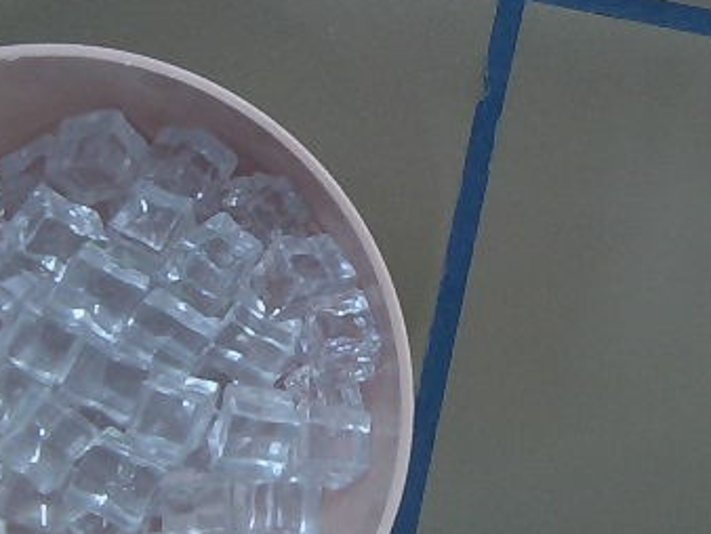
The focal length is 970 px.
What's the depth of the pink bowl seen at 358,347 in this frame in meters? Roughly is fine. 0.32 m
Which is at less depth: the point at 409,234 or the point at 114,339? the point at 114,339
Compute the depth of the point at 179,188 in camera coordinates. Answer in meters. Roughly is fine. 0.32 m
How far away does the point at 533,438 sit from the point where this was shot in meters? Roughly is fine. 0.37 m
